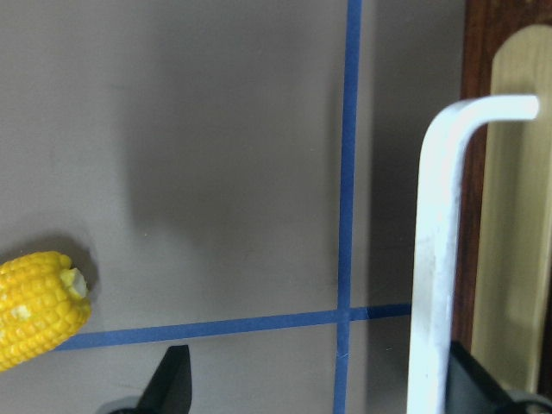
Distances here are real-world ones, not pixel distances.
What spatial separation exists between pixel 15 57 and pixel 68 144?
52mm

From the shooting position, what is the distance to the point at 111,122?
231mm

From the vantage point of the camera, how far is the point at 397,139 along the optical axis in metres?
0.279

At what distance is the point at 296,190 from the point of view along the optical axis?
0.266 m

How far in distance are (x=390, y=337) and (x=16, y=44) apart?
0.307 metres

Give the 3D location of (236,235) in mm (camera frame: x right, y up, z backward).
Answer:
(-27, -17, -261)

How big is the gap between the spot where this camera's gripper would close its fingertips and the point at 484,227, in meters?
0.090

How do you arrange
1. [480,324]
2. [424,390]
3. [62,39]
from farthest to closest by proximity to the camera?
[62,39] > [480,324] > [424,390]

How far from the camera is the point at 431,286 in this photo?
0.133 m

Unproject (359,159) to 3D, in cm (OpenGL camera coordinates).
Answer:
(5.5, 3.4, -27.4)

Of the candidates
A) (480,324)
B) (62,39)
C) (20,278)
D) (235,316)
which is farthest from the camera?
(235,316)

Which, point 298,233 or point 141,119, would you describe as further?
point 298,233

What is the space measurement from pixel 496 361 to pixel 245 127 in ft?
0.592

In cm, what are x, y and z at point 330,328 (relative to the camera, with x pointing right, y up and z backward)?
(3.8, -8.7, -29.1)

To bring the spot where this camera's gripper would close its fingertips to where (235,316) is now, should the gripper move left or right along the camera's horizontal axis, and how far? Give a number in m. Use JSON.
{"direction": "left", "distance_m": 0.041}

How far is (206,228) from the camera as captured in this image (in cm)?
25.6

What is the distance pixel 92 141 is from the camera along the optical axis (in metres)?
0.230

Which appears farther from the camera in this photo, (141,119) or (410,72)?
(410,72)

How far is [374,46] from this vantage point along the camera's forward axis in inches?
10.35

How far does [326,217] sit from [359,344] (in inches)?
4.02

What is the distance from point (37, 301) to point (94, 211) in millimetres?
62

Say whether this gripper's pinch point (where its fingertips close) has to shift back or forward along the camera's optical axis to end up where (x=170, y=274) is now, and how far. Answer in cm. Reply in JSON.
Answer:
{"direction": "forward", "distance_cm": 9.5}

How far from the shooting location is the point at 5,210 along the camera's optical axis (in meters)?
0.225

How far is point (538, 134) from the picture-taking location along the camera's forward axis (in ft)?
0.452

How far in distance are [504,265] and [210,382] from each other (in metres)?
0.204

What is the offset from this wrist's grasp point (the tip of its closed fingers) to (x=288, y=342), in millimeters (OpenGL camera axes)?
(-5, -38, -124)

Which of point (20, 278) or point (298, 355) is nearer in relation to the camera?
point (20, 278)
